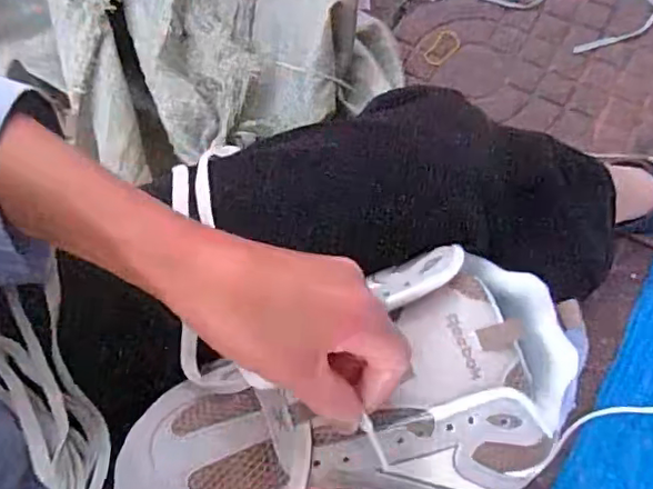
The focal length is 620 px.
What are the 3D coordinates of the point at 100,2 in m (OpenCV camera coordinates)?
(-0.233, -0.249, 0.647)

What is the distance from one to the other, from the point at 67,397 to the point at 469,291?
8.97 inches

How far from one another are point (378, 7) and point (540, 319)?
62.3cm

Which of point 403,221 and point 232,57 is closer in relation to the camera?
point 403,221

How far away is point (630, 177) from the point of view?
64.6 cm

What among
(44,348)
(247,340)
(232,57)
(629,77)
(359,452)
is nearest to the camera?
(247,340)

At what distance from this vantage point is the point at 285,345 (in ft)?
0.830

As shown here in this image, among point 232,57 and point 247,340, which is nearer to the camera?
point 247,340

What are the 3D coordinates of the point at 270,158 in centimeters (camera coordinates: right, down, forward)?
(-3.2, -5.0, 36.1)

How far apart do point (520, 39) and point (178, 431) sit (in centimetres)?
70.3

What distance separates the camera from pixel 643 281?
684 mm

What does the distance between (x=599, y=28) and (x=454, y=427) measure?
2.241ft

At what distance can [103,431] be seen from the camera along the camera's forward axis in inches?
13.90

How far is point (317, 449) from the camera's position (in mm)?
302

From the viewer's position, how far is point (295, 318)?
249 mm

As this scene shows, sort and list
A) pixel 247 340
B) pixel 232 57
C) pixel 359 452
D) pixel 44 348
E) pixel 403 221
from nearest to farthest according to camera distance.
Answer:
1. pixel 247 340
2. pixel 359 452
3. pixel 44 348
4. pixel 403 221
5. pixel 232 57

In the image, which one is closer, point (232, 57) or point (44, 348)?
point (44, 348)

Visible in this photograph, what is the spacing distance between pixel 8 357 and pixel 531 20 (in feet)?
2.438

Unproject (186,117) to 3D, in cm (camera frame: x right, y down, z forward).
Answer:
(-14.4, -12.9, 63.8)

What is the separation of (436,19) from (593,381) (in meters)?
0.502

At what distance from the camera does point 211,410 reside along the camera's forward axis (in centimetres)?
30.6

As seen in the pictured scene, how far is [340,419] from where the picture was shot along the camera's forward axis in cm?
28.2

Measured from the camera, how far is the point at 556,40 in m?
0.801
